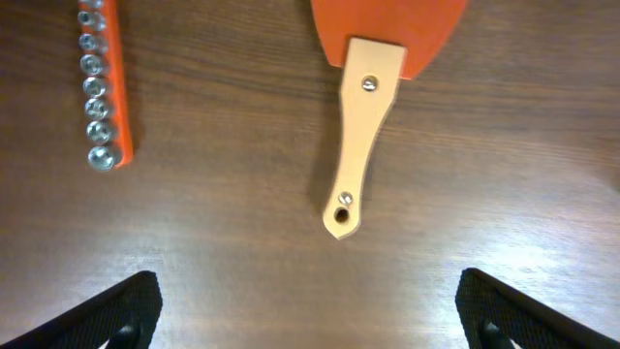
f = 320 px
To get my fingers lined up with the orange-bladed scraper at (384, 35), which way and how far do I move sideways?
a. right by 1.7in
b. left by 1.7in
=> a
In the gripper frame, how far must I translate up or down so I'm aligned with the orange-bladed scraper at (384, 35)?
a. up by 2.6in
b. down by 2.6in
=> a
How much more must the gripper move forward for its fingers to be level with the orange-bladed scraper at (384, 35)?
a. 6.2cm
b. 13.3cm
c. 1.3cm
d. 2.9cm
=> b
